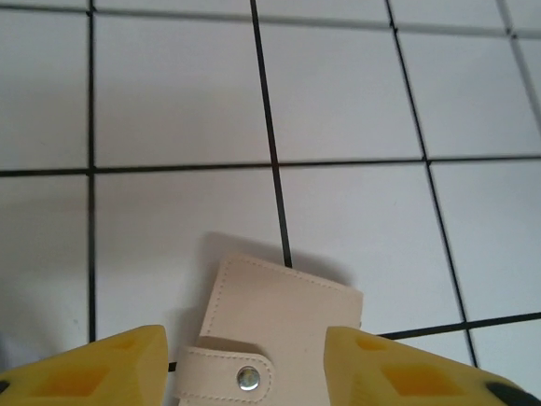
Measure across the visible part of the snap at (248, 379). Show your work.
Actual size ≈ 1.1 cm
Endpoints: (248, 366), (248, 390)
Apparent size = 390 − 366 = 24 px
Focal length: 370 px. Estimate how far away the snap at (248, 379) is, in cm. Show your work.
Distance from the camera = focal length × actual size / apparent size = 370 × 1.1 / 24 = 17.0 cm
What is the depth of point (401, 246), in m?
0.212
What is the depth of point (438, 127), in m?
0.240
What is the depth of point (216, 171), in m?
0.203
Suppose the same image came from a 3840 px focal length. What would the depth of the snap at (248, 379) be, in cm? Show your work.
Distance from the camera = focal length × actual size / apparent size = 3840 × 1.1 / 24 = 176.0 cm
